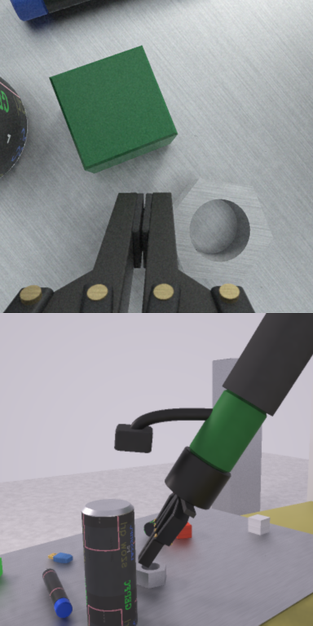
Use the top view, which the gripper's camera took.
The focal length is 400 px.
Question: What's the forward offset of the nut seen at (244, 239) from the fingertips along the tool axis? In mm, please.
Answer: 17 millimeters

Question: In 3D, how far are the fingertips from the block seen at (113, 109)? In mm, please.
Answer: 38 millimeters

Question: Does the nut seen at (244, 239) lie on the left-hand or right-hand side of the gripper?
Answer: right

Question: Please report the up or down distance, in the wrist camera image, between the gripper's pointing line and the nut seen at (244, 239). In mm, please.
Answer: 27 millimeters down

